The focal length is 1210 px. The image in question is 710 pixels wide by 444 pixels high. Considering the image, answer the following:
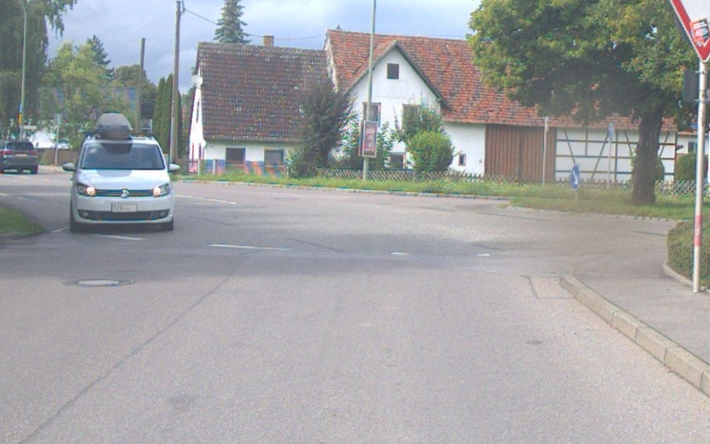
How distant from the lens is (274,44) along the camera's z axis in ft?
231

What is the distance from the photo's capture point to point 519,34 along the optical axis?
29574 mm

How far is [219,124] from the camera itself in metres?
65.7

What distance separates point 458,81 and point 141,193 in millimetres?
49226

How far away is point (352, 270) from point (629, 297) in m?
4.69

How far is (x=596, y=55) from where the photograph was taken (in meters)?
31.6

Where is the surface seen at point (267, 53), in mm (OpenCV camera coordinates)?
(-4976, -9196, 69492)

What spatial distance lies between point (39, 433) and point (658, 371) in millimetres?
4230

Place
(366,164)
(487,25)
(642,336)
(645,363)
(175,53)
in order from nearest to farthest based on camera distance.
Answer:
(645,363) < (642,336) < (487,25) < (366,164) < (175,53)

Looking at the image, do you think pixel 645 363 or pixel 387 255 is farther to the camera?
pixel 387 255

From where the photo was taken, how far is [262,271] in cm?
1518

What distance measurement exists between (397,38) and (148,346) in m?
62.9

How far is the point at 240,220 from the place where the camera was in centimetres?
2470

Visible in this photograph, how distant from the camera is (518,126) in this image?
227 ft

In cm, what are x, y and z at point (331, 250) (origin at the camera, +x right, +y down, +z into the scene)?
(-34, 41, 1819)

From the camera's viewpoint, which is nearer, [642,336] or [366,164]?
[642,336]

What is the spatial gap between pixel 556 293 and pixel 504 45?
1772 centimetres

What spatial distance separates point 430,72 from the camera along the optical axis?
2752 inches

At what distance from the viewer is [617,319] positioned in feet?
36.4

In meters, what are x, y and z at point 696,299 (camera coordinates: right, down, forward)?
(3.29, 0.72, 11.55)

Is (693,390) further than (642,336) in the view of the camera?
No

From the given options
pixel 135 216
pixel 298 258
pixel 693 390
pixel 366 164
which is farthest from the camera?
pixel 366 164

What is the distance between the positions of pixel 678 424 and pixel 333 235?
565 inches
